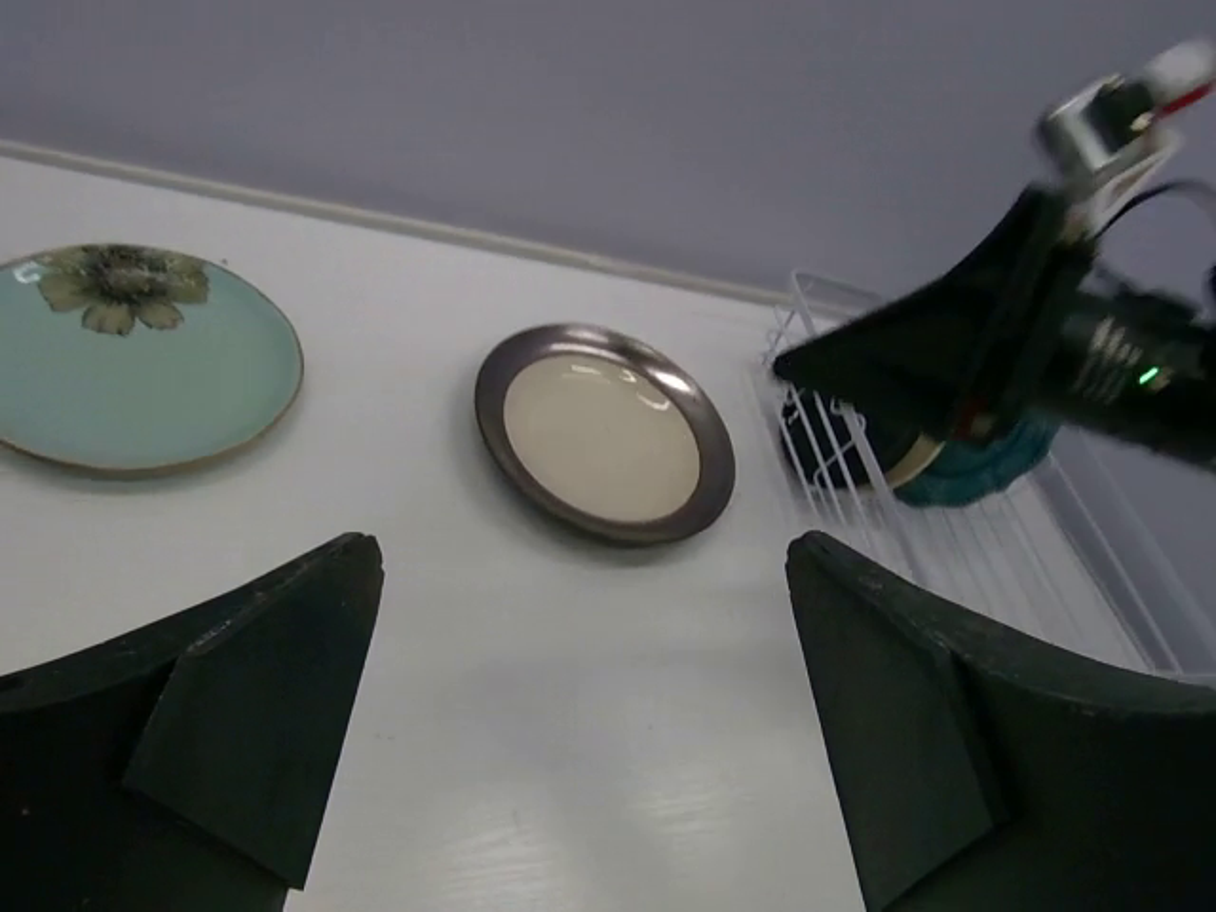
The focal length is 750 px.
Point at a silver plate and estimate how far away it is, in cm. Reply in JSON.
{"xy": [555, 341], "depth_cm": 63.3}
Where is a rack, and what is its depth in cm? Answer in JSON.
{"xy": [1002, 555], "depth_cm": 74.7}
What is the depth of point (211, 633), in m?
0.09
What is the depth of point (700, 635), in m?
0.54
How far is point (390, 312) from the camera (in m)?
0.61
